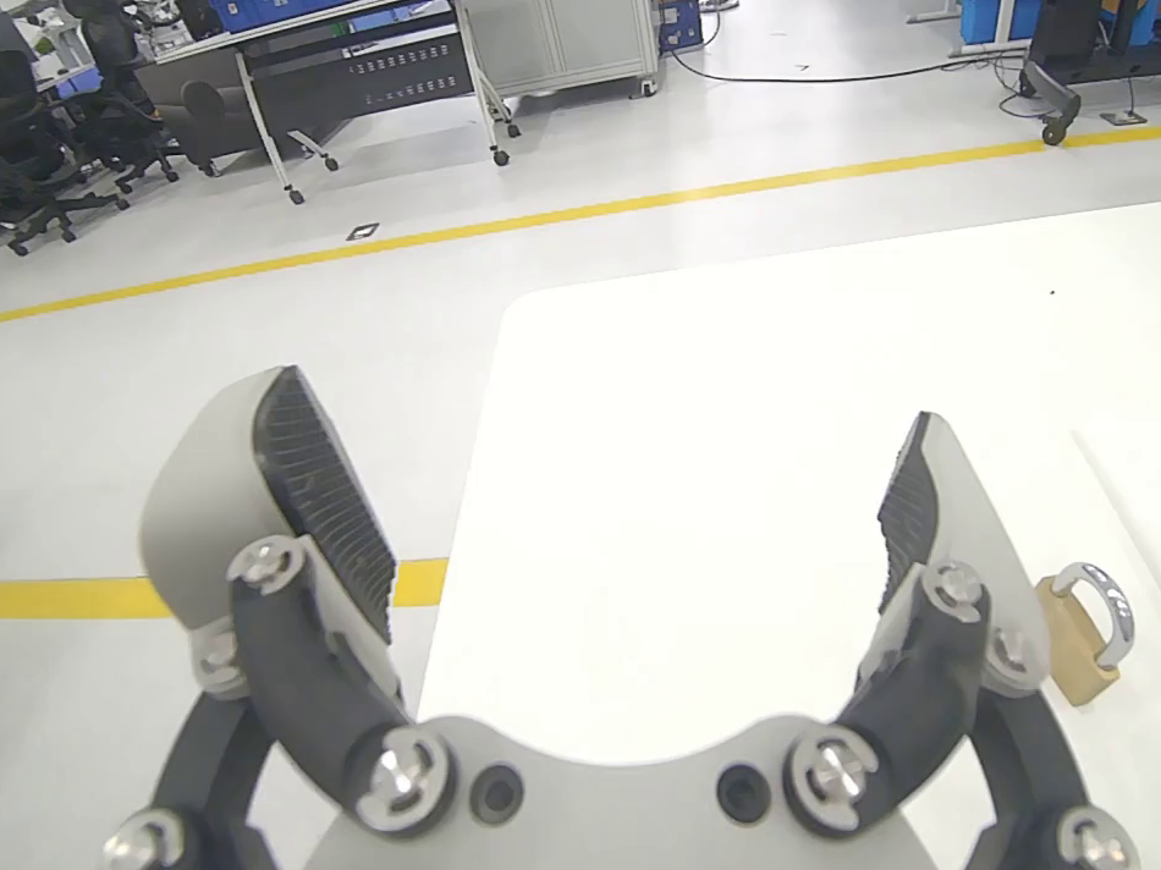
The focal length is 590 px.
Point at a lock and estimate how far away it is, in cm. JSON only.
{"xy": [1079, 636], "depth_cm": 23.0}
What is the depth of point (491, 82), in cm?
293.0
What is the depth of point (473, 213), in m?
2.296
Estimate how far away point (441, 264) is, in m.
2.029
